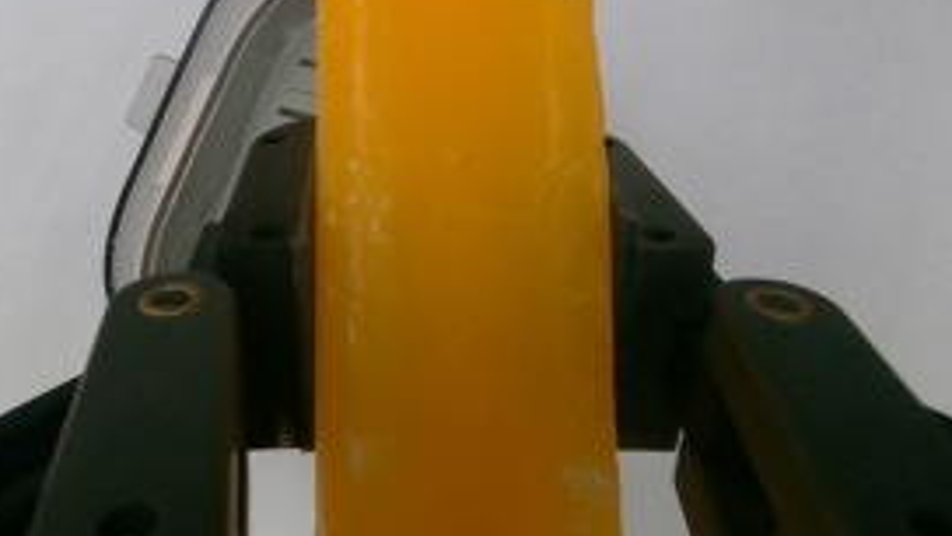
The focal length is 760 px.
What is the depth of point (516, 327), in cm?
8.1
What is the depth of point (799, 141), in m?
0.235
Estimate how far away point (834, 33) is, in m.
0.241
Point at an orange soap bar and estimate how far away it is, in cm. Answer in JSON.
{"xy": [460, 232], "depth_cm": 8.3}
